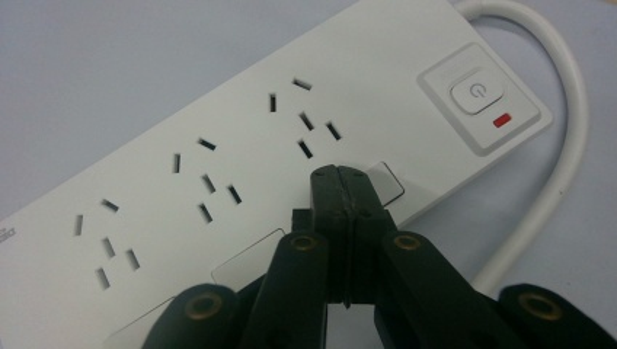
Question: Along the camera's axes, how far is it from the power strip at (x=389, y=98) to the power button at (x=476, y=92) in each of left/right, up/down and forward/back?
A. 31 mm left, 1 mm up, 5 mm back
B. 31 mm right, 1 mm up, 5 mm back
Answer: B

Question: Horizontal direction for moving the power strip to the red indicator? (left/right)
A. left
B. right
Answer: B

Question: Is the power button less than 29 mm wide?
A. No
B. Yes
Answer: B

